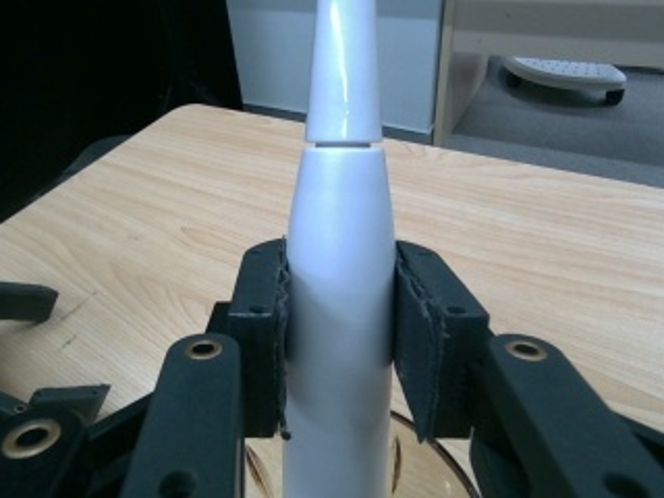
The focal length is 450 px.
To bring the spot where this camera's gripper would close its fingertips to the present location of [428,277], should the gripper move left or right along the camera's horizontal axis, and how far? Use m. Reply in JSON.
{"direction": "right", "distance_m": 0.018}

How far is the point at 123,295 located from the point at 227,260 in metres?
0.07

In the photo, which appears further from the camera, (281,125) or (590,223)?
(281,125)

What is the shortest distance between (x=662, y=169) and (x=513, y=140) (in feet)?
1.32

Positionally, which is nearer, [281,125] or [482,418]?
[482,418]

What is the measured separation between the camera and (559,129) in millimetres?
1517

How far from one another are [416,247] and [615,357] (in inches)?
7.91

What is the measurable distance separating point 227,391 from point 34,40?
148.7 centimetres

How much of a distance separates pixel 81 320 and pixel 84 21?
135.0cm

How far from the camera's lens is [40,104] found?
123.2cm

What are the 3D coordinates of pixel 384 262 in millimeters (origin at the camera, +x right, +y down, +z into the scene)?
(10, 3, 92)

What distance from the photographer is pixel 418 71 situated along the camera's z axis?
1343mm

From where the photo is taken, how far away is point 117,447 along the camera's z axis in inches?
2.43

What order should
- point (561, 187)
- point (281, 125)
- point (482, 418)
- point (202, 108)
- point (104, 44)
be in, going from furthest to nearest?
point (104, 44) → point (202, 108) → point (281, 125) → point (561, 187) → point (482, 418)

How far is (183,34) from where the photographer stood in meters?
1.27

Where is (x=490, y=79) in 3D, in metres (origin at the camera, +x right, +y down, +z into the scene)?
(0.620, -0.665, 1.818)

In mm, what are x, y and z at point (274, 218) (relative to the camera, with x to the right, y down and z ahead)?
(-45, -23, 348)

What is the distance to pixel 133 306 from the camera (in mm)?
292

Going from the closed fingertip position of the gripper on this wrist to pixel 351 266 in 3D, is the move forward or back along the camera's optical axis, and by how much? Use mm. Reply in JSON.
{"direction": "back", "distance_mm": 24}

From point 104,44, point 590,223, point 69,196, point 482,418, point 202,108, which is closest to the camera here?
point 482,418

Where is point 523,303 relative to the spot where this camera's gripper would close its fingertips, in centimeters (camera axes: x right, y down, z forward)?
(11.2, 2.6, 16.2)

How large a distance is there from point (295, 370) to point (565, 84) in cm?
179.2

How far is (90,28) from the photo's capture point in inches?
51.08

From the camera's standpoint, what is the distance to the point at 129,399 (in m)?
0.24

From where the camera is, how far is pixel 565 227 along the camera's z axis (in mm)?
321

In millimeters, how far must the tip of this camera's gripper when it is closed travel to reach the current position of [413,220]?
232

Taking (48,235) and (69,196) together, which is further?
(69,196)
